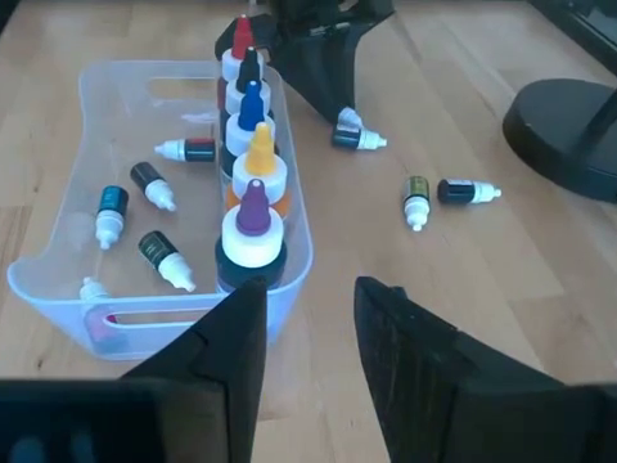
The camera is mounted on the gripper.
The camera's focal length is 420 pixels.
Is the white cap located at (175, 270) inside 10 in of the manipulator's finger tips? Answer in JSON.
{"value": true}
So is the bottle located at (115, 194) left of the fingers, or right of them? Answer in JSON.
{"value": "left"}
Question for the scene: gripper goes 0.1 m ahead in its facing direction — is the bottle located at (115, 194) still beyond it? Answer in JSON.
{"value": true}
